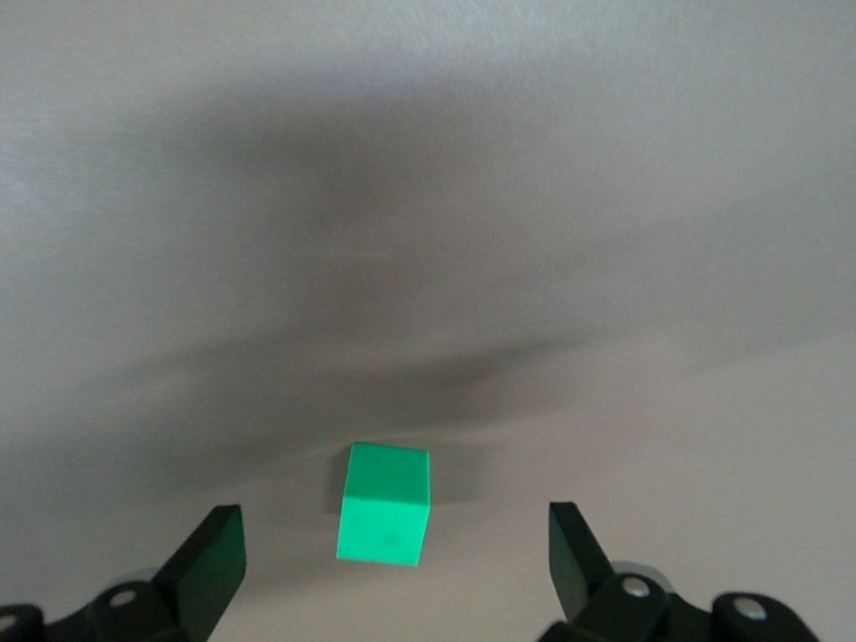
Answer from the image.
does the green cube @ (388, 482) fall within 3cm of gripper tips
No

